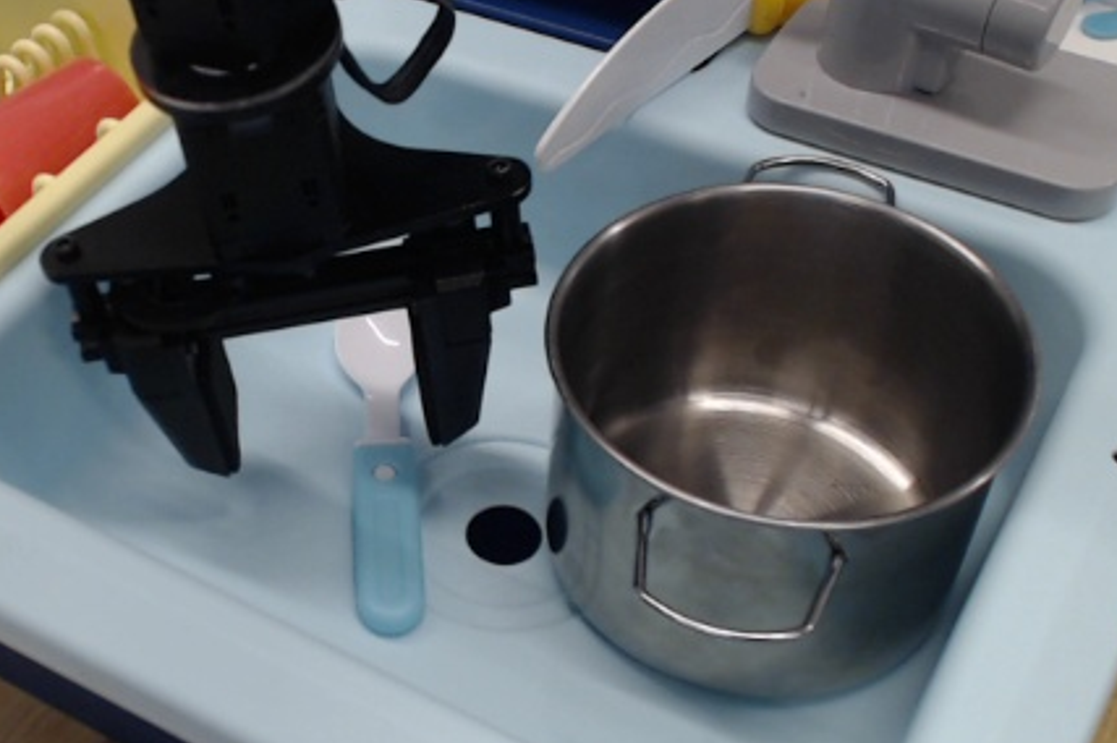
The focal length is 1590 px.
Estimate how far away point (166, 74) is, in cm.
29.2
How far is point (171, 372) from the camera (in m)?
0.342
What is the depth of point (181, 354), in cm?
33.8
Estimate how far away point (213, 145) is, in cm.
30.1
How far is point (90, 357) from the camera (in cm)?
35.0
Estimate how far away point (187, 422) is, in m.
0.355
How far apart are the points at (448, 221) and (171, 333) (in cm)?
6.4
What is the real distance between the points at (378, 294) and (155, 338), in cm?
4.8
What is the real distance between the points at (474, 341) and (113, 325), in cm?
7.8
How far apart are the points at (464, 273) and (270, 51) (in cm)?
7.1
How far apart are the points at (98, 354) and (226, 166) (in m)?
0.065
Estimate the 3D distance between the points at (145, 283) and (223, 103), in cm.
6.5
